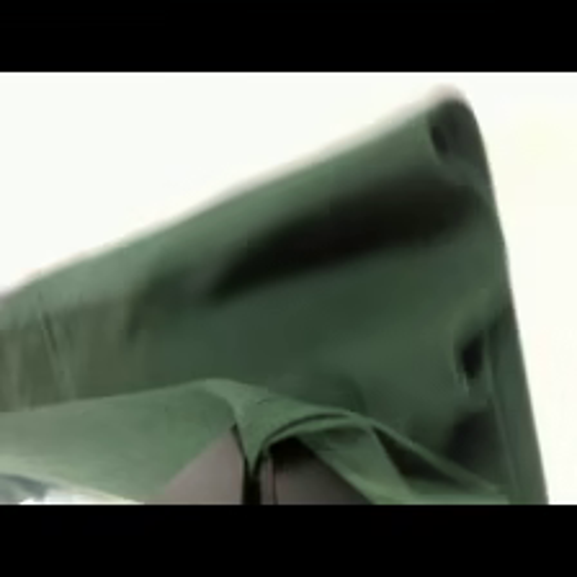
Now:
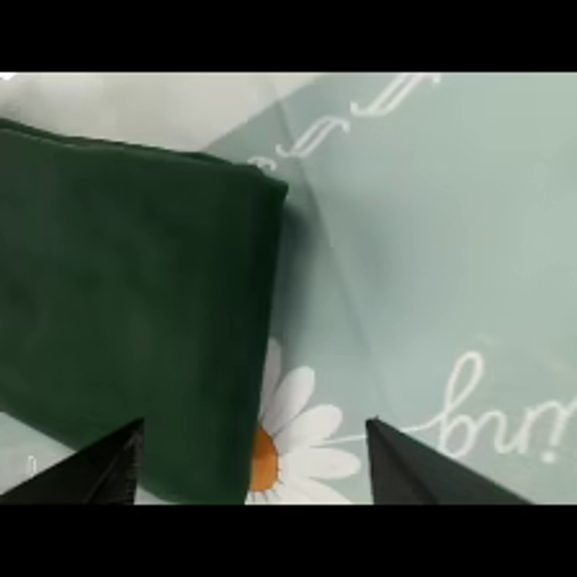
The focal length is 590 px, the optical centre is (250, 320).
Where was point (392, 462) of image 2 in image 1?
on the gripper
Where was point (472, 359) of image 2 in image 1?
out of view
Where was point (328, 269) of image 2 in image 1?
out of view
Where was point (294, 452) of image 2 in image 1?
out of view
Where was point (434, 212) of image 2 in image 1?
out of view
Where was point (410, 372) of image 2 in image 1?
out of view
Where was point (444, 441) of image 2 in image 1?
out of view
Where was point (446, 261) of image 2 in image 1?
out of view
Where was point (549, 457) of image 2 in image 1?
out of view
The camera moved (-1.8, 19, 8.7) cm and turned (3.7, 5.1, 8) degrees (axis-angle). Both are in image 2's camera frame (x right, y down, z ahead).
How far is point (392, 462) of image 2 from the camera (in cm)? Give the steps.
Same point in image 1: it moves with the camera, so can't triangulate
Estimated depth ≈ 17.0 cm
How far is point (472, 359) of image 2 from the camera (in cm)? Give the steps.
Same point in image 1: out of view, so can't triangulate
Estimated depth ≈ 21.0 cm
